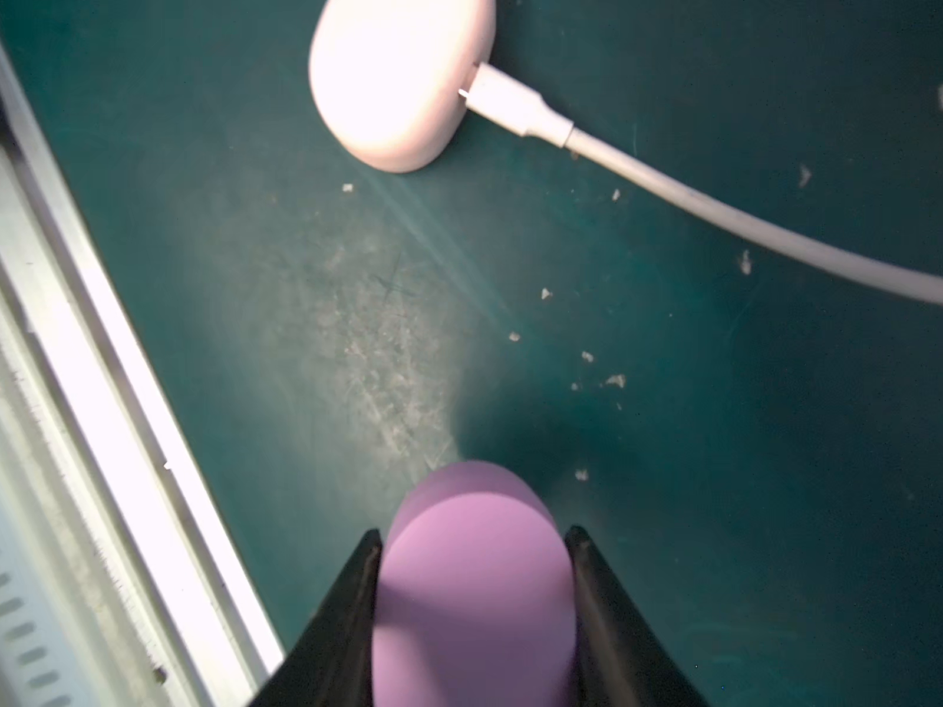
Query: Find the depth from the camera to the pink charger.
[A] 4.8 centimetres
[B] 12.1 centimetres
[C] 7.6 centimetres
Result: [C]
